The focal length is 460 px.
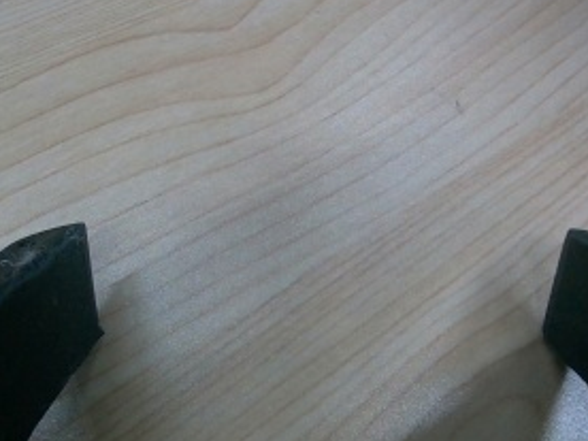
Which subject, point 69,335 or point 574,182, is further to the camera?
point 574,182

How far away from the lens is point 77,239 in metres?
0.08

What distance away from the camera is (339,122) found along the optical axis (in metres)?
0.12

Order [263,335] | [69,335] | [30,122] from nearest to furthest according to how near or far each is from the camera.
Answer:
[69,335], [263,335], [30,122]

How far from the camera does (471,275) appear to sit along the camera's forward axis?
0.10 metres

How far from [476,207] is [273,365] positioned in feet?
0.20

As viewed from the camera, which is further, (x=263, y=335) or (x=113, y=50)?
(x=113, y=50)

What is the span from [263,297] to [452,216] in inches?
1.89

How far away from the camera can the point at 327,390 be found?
9.1cm

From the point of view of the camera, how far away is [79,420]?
87 millimetres

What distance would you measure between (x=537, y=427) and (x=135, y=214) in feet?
0.31

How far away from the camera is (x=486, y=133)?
12.0cm

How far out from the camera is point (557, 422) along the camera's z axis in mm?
91

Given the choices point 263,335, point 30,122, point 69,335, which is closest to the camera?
point 69,335

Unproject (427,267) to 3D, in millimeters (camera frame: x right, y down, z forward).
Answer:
(29, 10, 104)

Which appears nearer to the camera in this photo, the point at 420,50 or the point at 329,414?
the point at 329,414

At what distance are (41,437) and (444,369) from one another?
80mm

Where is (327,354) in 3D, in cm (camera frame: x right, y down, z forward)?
(0.7, 2.7, 9.4)

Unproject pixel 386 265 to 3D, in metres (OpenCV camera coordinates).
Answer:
(0.020, 0.010, 0.103)

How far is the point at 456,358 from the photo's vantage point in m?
0.10

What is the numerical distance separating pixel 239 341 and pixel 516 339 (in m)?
0.06

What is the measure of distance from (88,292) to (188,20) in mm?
89

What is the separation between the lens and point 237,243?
0.10m
